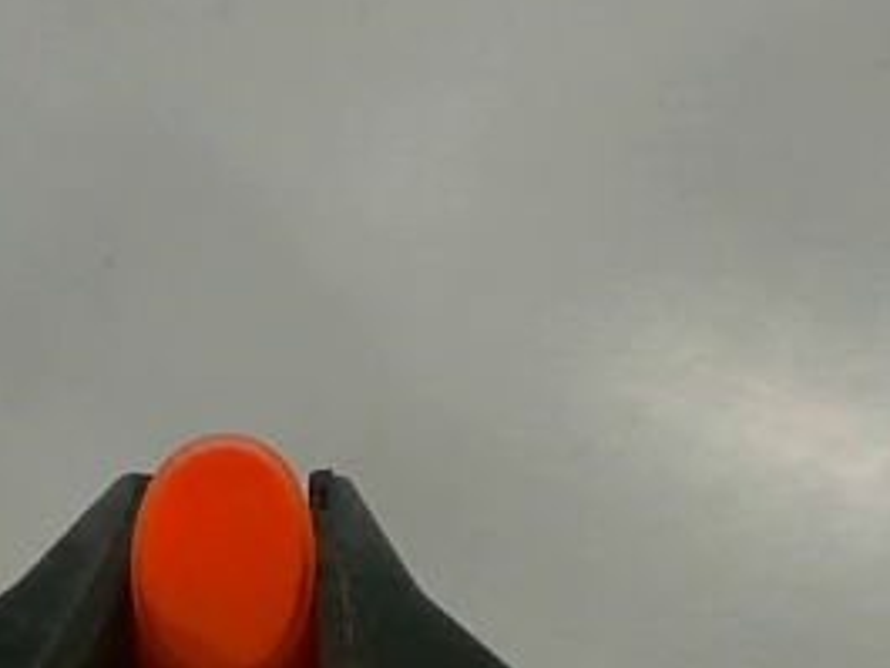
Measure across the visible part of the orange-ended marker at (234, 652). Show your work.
Actual span ≈ 1.2 cm
Opposite edges: (139, 652), (314, 652)
Span in the image = 314 − 139 = 175 px
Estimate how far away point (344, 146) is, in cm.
39.3
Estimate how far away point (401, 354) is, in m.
0.359
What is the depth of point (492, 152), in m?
0.353
